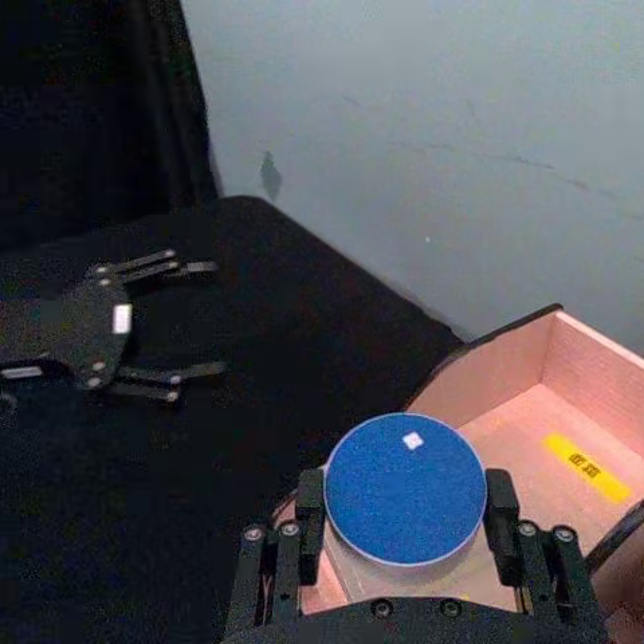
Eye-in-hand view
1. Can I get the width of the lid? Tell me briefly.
1.8 in, roughly.
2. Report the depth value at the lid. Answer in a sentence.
It's 5.9 in away.
